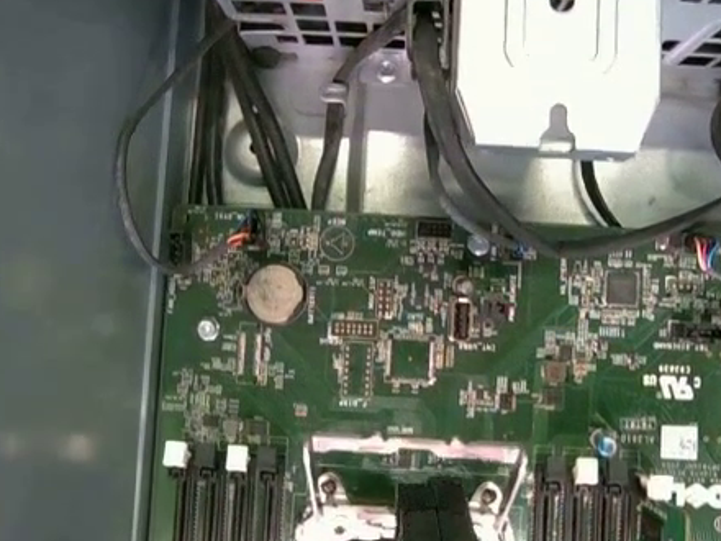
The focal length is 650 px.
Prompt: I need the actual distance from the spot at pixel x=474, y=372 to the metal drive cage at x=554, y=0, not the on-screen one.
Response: They're about 0.13 m apart.

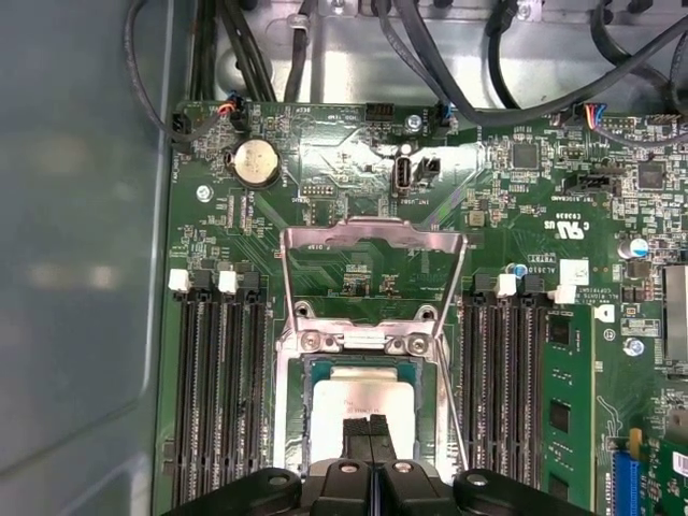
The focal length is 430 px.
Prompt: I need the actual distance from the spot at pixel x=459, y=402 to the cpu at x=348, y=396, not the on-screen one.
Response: They're about 0.05 m apart.

